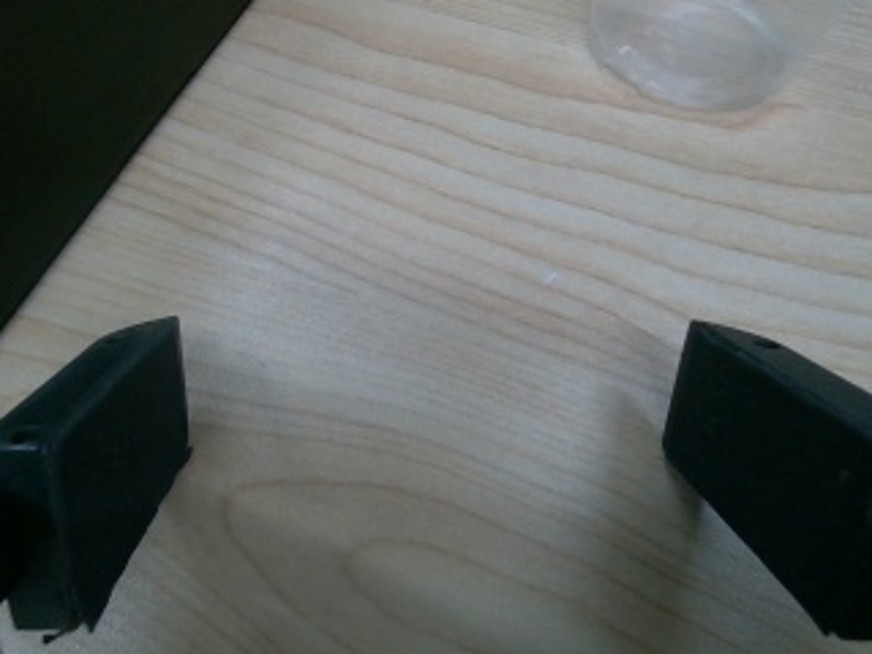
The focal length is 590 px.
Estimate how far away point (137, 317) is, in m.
0.112
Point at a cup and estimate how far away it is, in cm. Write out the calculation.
Position in the image: (707, 53)
Opposite edges: (595, 54), (802, 54)
Span in pixels = 802 − 595 = 207 px
Real span ≈ 5.1 cm
Distance = focal length × real span ÷ span in pixels = 590 × 5.1 ÷ 207 = 14.5 cm
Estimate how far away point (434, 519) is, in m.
0.095
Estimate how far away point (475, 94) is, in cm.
13.9
